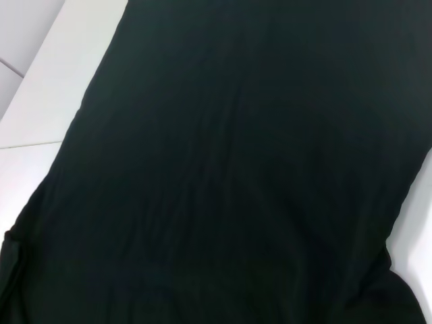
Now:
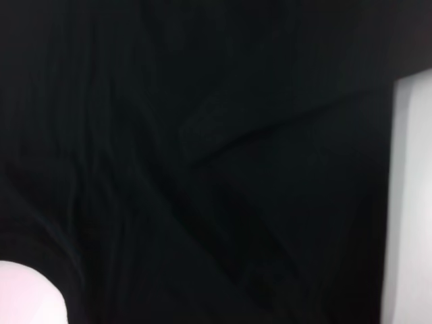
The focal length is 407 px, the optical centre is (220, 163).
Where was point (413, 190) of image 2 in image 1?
out of view
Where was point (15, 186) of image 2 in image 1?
out of view
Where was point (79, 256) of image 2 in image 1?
out of view
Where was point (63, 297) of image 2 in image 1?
out of view
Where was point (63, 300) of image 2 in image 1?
out of view
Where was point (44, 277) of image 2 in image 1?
out of view
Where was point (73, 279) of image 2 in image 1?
out of view
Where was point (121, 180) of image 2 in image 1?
out of view
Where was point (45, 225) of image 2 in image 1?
out of view
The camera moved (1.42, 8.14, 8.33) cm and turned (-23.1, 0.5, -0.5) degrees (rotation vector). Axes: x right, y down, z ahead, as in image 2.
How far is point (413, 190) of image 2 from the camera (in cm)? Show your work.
Same point in image 1: out of view, so can't triangulate
Depth ≈ 19.5 cm
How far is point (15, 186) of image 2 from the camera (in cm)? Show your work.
Same point in image 1: out of view, so can't triangulate
Depth ≈ 35.0 cm
